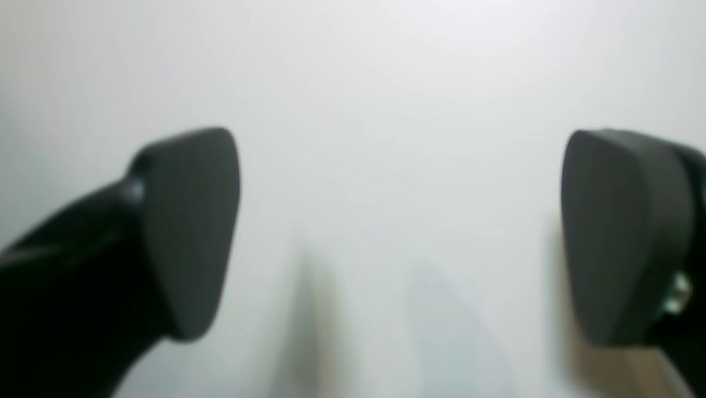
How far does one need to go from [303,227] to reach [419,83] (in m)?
0.067

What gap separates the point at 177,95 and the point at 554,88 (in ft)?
0.460

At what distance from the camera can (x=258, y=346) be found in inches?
7.78

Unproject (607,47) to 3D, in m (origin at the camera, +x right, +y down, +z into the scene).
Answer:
(0.078, -0.047, 0.147)

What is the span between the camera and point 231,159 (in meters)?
0.101

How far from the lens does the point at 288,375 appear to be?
194mm

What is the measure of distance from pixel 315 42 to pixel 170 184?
0.115 meters

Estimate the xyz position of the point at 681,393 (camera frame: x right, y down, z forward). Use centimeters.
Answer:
(10.1, 6.0, 14.5)

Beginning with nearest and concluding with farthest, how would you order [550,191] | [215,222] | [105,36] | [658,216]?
[658,216] → [215,222] → [550,191] → [105,36]

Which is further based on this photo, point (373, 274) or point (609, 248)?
point (373, 274)

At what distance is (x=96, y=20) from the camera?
216mm

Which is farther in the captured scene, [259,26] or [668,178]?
[259,26]

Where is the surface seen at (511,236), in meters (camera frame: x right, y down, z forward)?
(0.052, 0.012, 0.161)

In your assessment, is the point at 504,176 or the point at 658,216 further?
the point at 504,176

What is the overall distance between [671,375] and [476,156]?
0.091 metres

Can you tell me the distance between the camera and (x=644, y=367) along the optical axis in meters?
0.149

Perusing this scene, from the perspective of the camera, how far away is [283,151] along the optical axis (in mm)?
189

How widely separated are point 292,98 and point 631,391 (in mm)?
150

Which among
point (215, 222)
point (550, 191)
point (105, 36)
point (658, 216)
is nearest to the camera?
point (658, 216)

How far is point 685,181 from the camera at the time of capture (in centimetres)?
6.3

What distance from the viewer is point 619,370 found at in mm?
152

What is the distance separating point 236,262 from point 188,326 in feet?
0.377

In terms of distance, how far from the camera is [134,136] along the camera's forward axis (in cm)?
21.2
